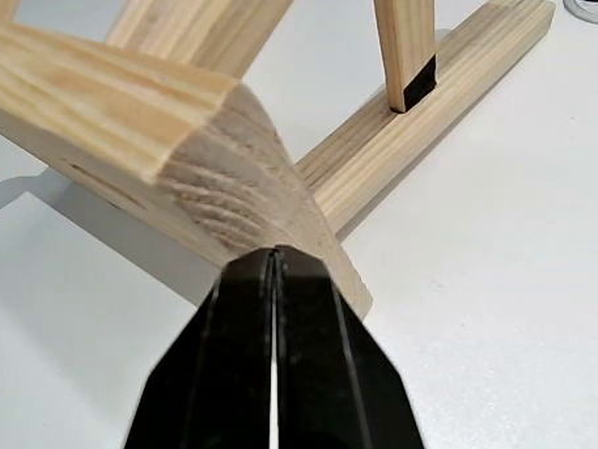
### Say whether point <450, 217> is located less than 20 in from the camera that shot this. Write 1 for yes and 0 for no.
1

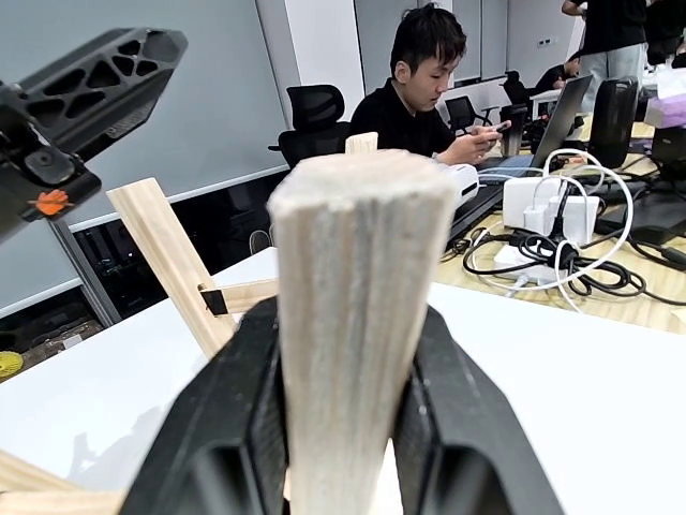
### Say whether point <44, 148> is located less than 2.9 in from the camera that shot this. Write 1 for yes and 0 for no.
0

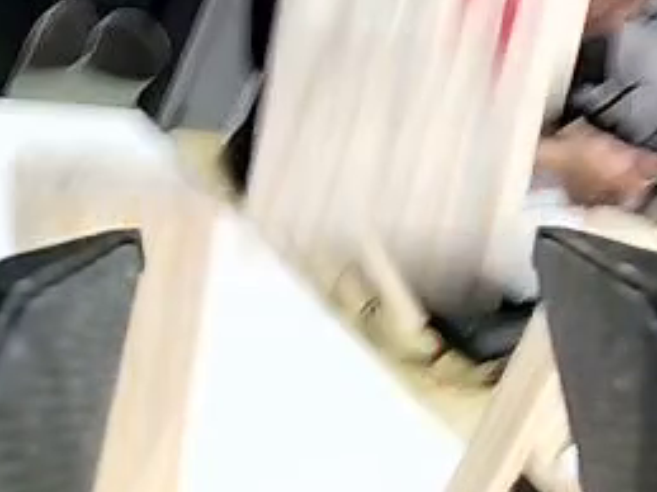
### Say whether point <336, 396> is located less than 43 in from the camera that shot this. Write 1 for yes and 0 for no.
1

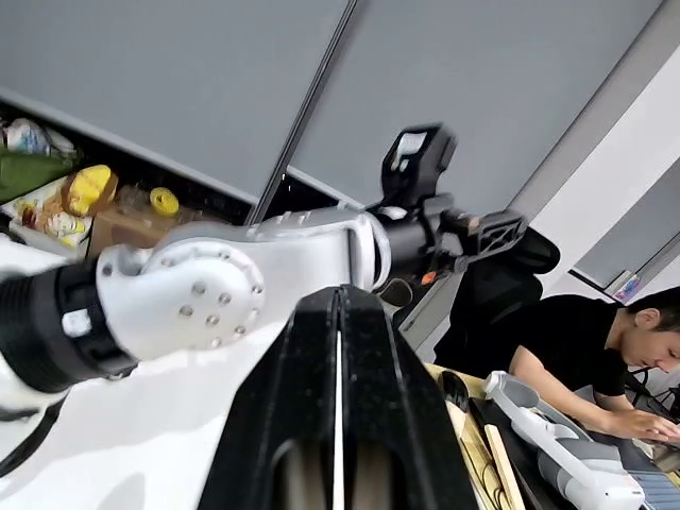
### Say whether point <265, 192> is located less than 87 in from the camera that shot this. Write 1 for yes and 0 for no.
1

